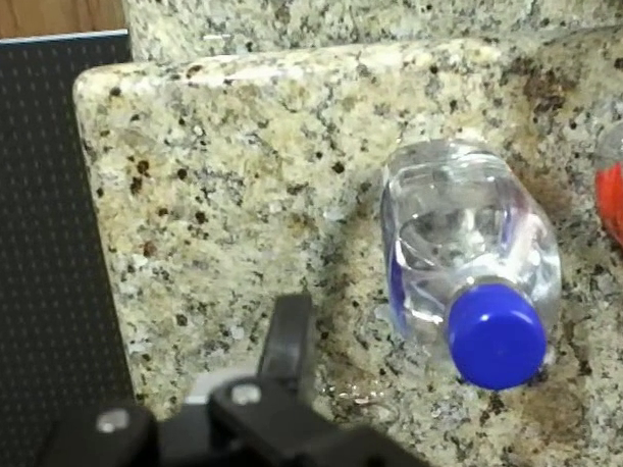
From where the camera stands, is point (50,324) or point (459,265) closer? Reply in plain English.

Going with point (459,265).

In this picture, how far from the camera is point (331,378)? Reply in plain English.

Roughly 0.429 m from the viewpoint.

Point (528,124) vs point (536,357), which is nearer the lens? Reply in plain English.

Point (536,357) is in front.

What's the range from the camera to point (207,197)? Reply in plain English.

I'd say 0.403 m.

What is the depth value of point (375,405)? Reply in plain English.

0.431 m from the camera.

